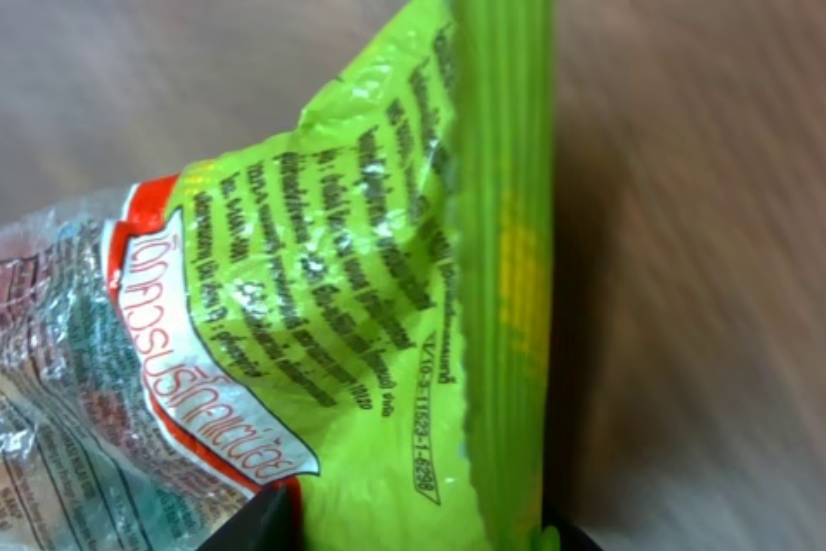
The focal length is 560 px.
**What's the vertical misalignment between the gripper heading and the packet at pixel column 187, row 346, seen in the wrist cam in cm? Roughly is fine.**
3 centimetres up

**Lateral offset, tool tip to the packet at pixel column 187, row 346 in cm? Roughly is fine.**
3 centimetres left

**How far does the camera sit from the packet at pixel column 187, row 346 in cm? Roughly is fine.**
8 centimetres

